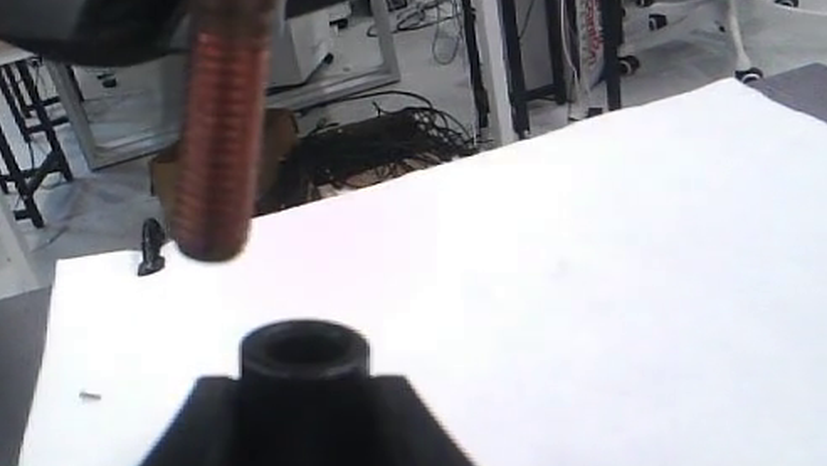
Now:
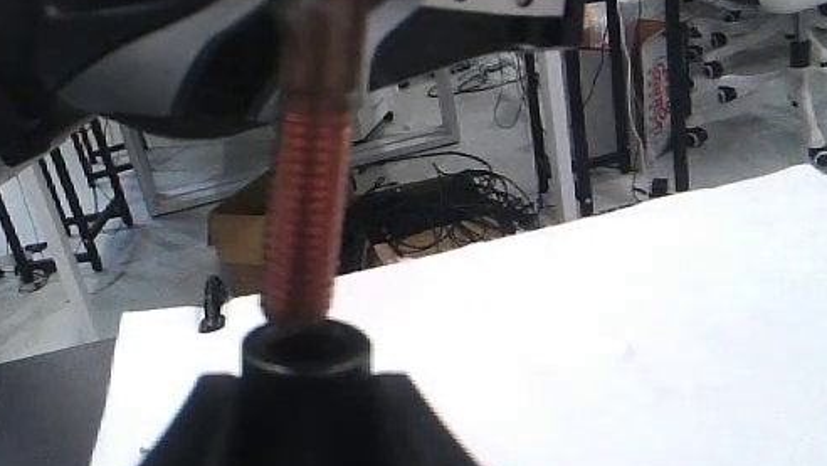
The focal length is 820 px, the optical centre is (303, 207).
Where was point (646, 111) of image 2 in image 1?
[579, 41]
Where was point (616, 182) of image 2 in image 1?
[552, 113]
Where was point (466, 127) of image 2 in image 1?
[406, 65]
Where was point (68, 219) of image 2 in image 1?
[4, 176]
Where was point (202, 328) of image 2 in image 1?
[141, 271]
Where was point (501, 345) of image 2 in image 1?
[439, 269]
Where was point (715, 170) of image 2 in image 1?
[647, 96]
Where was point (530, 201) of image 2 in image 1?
[470, 136]
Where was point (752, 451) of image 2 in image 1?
[680, 353]
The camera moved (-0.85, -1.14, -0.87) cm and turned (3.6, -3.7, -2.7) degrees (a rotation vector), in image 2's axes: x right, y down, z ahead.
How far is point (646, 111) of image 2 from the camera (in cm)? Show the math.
Match in image 1: (579, 41)
Lens distortion: small
Corrected for the turn = (579, 41) rotated by (-3.6, 3.7, 2.7) degrees = (643, 105)
Shift in y = 105 - 111 = -6 px, too small to triangulate
Depth by eye ≈ 218.0 cm
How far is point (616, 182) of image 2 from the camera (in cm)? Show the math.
Match in image 1: (552, 113)
Lens distortion: small
Corrected for the turn = (552, 113) rotated by (-3.6, 3.7, 2.7) degrees = (613, 177)
Shift in y = 177 - 182 = -5 px, too small to triangulate
Depth by eye ≈ 219.2 cm
